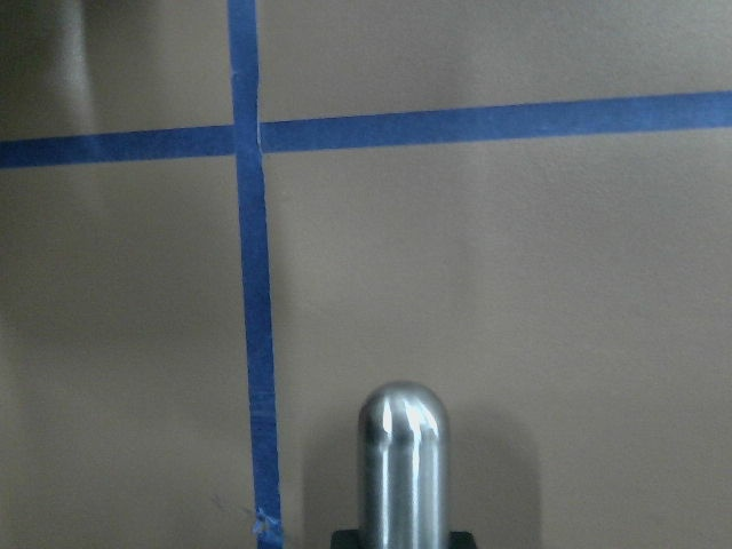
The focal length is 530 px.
point [319, 315] distance from viewpoint ... 17.6 cm
direct distance point [120, 471]–point [386, 90] ... 16.7 cm
point [531, 357] depth from viewpoint ... 16.4 cm
dist point [471, 76] to point [405, 512] ... 13.0 cm
distance camera to point [386, 90] ... 16.4 cm
viewer distance to point [55, 524] ... 20.8 cm
point [405, 512] z distance from camera ... 15.3 cm
